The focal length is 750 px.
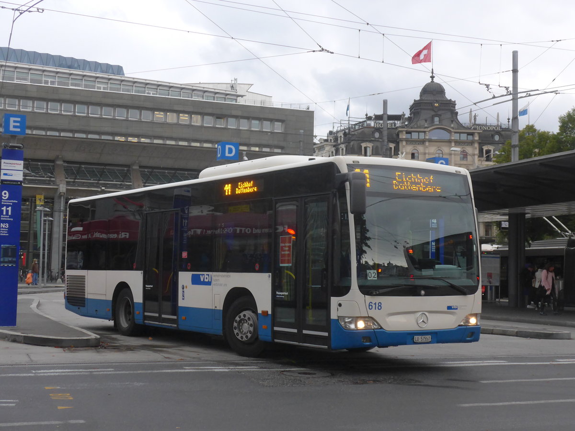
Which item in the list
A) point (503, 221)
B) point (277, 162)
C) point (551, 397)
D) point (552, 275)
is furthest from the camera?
point (503, 221)

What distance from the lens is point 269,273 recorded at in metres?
11.4

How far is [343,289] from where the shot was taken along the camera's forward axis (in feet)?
33.0

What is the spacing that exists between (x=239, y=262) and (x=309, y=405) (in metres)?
4.53

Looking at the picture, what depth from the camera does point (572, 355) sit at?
44.6ft

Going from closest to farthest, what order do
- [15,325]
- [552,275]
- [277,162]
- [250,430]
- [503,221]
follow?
1. [250,430]
2. [277,162]
3. [15,325]
4. [552,275]
5. [503,221]

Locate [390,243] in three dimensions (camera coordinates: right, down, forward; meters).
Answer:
(1.41, 0.39, 10.25)

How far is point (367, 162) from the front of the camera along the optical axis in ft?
34.6

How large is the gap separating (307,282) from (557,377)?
3.72 metres

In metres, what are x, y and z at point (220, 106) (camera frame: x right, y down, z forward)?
(-6.09, -9.86, 67.62)

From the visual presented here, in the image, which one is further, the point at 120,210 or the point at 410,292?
the point at 120,210

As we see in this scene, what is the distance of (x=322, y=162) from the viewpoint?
10.7 meters

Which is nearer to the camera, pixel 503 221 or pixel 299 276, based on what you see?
pixel 299 276

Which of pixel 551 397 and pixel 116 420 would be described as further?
pixel 551 397

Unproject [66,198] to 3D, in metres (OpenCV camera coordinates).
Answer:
(-18.97, -1.42, 64.25)

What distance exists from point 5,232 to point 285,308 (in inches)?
302

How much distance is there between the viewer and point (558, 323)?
21.4 m

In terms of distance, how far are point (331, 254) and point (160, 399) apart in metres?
3.24

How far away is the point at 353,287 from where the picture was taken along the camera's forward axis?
32.8ft

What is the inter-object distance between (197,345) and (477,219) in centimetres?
594

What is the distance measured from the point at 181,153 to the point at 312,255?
5531cm

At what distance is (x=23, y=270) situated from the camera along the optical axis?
5822cm

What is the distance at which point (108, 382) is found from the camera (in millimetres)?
9281
